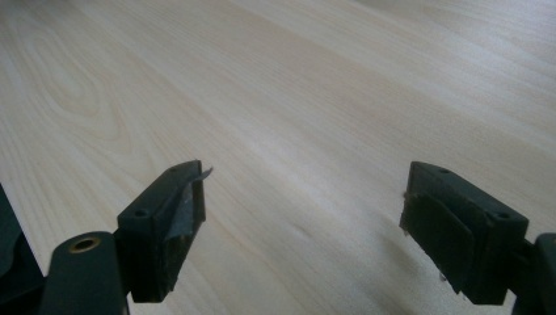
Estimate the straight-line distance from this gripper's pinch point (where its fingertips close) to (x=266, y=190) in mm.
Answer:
31

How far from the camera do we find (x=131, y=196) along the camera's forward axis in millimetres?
147

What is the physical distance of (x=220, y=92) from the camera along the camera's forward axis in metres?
0.175

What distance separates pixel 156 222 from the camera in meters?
0.064

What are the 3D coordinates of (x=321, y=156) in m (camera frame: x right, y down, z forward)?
(0.022, 0.000, 0.144)

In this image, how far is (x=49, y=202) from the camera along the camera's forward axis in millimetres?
153

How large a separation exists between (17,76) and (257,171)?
0.211m

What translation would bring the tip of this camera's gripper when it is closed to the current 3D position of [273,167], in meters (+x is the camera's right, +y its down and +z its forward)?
(-0.011, -0.001, 0.032)

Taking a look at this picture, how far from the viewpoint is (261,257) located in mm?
123

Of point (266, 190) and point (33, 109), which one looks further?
point (33, 109)

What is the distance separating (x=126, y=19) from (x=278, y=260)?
0.755 ft

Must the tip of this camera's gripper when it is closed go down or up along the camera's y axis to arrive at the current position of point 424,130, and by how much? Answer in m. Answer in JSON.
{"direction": "up", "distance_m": 0.020}

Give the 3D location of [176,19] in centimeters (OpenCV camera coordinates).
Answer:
(-7.9, -10.9, 22.3)

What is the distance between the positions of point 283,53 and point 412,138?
0.096 meters

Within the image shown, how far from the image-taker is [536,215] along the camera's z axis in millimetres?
116

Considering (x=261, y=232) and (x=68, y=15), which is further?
(x=68, y=15)

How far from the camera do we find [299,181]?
0.454 feet

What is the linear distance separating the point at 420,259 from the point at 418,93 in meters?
0.087

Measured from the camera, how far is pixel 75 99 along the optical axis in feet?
0.631

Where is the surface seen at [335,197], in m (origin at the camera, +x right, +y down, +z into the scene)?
(0.027, 0.019, 0.132)

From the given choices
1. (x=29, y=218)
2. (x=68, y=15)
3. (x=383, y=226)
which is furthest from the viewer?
(x=68, y=15)

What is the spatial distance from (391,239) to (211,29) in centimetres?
18.4

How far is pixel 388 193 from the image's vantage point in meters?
0.129

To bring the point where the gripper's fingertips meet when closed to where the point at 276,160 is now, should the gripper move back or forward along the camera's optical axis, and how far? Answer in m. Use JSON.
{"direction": "forward", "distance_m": 0.034}

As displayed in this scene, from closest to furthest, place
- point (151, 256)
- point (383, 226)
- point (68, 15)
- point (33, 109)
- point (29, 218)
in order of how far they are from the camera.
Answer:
1. point (151, 256)
2. point (383, 226)
3. point (29, 218)
4. point (33, 109)
5. point (68, 15)

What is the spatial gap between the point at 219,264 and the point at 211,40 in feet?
0.504
